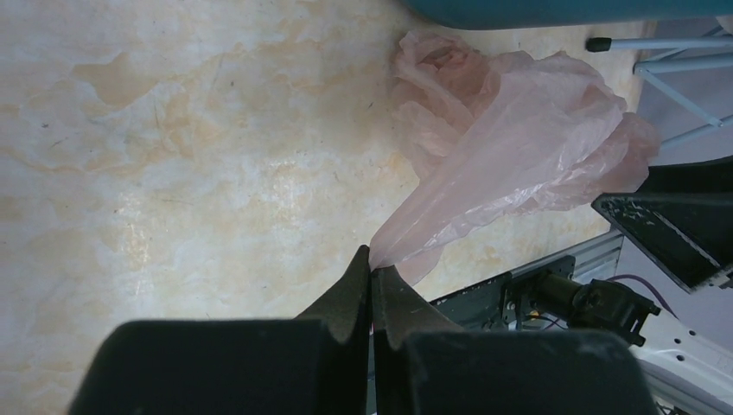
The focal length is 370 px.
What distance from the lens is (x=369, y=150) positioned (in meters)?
0.349

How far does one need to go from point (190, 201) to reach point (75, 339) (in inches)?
4.62

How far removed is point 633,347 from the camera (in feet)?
1.516

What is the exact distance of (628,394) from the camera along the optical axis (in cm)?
3.0

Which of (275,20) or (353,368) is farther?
(275,20)

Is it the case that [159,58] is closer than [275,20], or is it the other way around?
[159,58]

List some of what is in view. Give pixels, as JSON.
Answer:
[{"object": "thin film", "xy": [510, 146]}]

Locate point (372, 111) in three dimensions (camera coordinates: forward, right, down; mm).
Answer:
(339, 0, -87)

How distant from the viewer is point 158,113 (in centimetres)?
24.3

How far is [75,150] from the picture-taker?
0.731 feet

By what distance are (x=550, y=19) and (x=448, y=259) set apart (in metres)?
0.288

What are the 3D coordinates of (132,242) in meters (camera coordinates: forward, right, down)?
(0.253, -0.164, 0.024)

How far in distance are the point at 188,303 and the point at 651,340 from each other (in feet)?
1.729

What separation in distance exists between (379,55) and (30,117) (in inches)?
9.69

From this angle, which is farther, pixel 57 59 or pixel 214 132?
pixel 214 132

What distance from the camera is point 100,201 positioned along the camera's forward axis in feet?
0.776

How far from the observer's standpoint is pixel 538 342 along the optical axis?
32mm

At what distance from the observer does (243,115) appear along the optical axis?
0.275m
